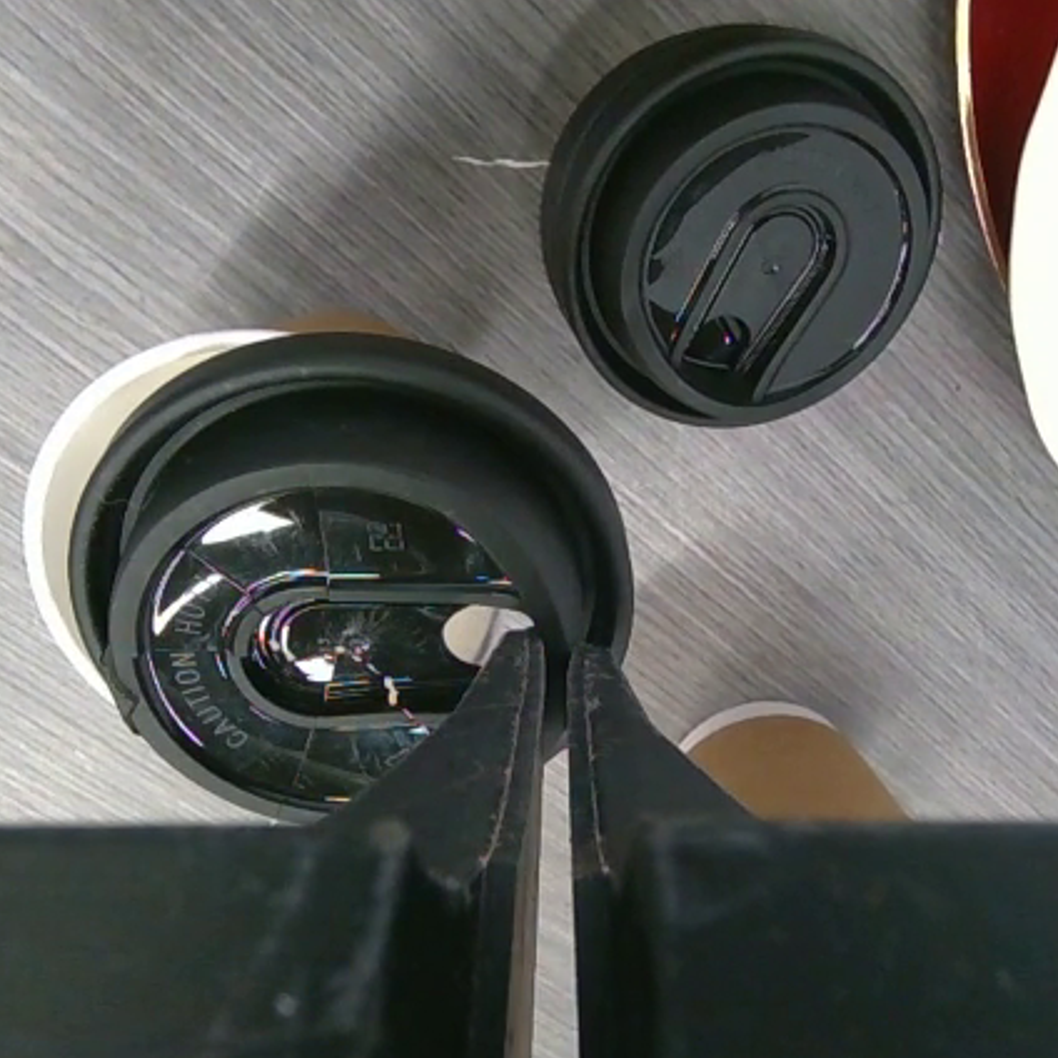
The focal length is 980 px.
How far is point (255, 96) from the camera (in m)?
0.230
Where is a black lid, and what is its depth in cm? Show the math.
Location: (744, 198)
Opposite edges: (741, 26), (741, 422)
Size in the image = 422 - 26 = 396 px
Actual size ≈ 8.2 cm
Depth = focal length × actual size / size in the image = 980 × 8.2 / 396 = 20.3 cm
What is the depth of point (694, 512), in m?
0.280
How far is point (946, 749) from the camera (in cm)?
31.9
